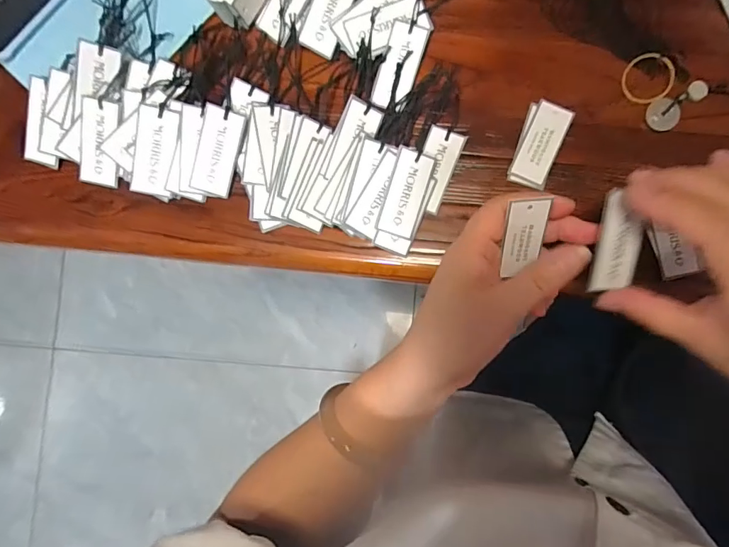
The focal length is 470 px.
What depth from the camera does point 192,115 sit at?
334 millimetres

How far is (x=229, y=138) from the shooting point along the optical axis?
337mm

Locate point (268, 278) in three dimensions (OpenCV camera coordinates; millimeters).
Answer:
(-205, 13, 1063)

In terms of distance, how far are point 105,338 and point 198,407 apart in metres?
0.28

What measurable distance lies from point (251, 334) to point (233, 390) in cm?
12.7

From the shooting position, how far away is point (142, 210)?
35.4 cm

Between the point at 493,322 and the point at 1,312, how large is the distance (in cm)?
144.8

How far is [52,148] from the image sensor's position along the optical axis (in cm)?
36.0

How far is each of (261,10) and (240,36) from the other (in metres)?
0.02

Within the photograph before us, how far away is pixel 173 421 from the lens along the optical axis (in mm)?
1064

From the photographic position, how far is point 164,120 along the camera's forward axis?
0.34m

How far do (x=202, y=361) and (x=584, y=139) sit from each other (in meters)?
0.95

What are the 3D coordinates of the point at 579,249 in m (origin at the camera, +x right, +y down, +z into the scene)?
(0.109, -0.012, 0.226)

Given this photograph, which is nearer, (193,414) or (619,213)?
(619,213)

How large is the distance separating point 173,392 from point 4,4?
2.798ft

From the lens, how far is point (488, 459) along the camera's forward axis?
345mm

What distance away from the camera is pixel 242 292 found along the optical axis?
1.06 meters

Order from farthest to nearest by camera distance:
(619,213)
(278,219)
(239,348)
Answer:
(239,348) > (278,219) > (619,213)

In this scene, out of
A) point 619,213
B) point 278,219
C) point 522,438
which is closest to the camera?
point 619,213

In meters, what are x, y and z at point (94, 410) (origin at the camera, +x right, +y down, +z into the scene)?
(-0.609, 0.317, 1.127)

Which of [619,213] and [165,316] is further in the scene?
[165,316]

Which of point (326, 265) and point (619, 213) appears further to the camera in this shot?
point (326, 265)

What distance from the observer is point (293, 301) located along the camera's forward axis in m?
1.07
